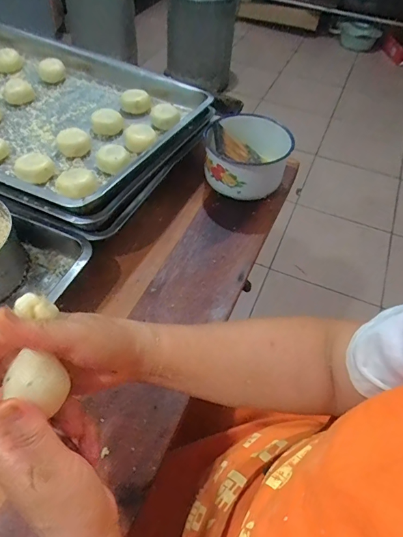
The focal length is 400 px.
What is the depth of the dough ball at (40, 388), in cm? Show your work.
Opposite edges: (7, 369), (68, 395)
True span ≈ 4.6 cm
Apparent span = √((68 − 7)² + (395 − 369)²) = 66 px
Depth = focal length × true span / apparent span = 400 × 4.6 / 66 = 27.9 cm
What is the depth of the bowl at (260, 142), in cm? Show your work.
Opposite edges: (205, 150), (293, 150)
True span ≈ 15.4 cm
Apparent span = 293 − 205 = 88 px
Depth = focal length × true span / apparent span = 400 × 15.4 / 88 = 70.0 cm
